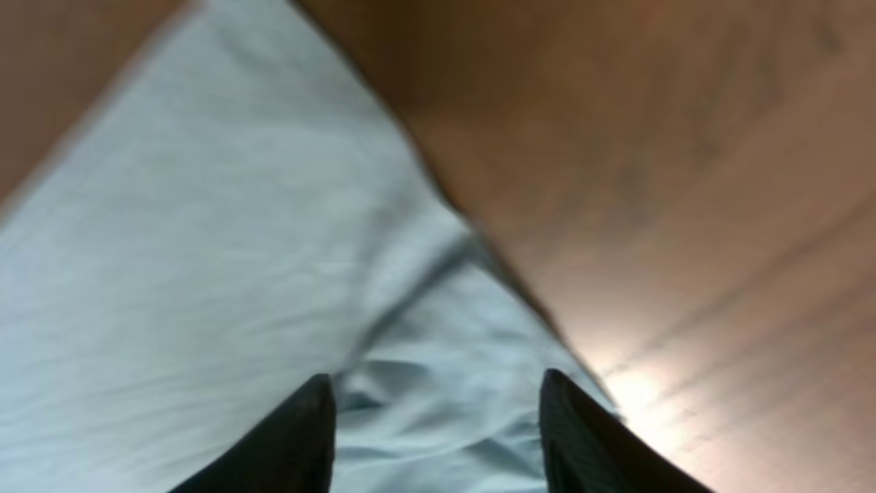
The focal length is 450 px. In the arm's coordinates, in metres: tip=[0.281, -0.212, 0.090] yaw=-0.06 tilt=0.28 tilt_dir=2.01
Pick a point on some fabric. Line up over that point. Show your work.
Fabric: at (241, 254)
Where the gripper would land: (467, 281)
Offset right in the image: about -0.107 m
Offset up in the image: about 0.009 m
Image right, in the arm's axes = (cos(yaw), sin(yaw)) = (cos(-0.06), sin(-0.06)) = (0.998, -0.060)
Image up, in the arm's axes = (-sin(yaw), cos(yaw)) = (0.060, 0.998)
Move = offset right * image right + offset up * image up = -0.107 * (0.998, -0.060) + 0.009 * (0.060, 0.998) = (-0.106, 0.015) m
Goal = tip + move = (0.281, -0.212) + (-0.106, 0.015) = (0.175, -0.197) m
Length of the move = sqrt((-0.106)^2 + 0.015^2) = 0.107 m
Lined up before moving (within 0.02 m)? 0.107 >= 0.02, so no
